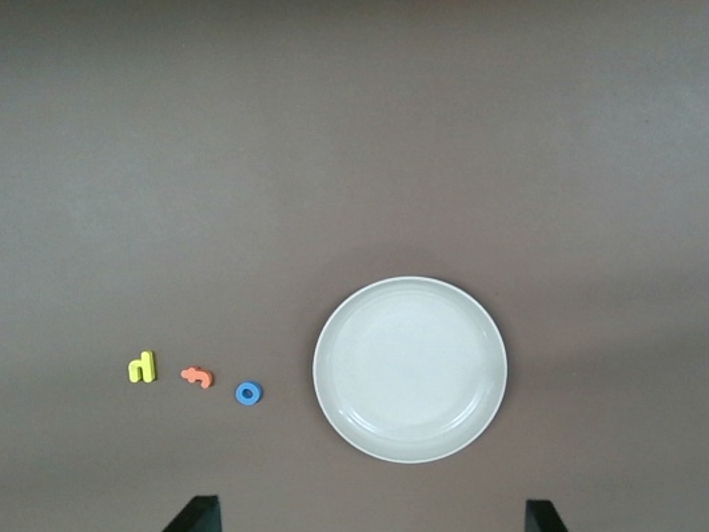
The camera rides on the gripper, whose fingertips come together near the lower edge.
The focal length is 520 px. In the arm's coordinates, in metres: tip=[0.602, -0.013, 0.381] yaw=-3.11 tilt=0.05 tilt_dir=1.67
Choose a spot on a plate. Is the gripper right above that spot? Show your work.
Plate: pixel (410, 357)
Going straight down, the gripper lands at: (396, 320)
Gap right in the image ~ 0.014 m
Gap up in the image ~ -0.039 m
Image right, in the arm's axes = (cos(yaw), sin(yaw)) = (cos(-3.11), sin(-3.11)) = (-1.000, -0.032)
Image up, in the arm's axes = (-sin(yaw), cos(yaw)) = (0.032, -1.000)
Move = gap right * image right + gap up * image up = 0.014 * (-1.000, -0.032) + (-0.039) * (0.032, -1.000) = (-0.015, 0.039) m
New position = tip + move = (0.602, -0.013) + (-0.015, 0.039) = (0.587, 0.026) m
Distance to move = sqrt((-0.015)**2 + 0.039**2) = 0.042 m
Lined up (within 0.02 m)? 0.042 >= 0.02, so no
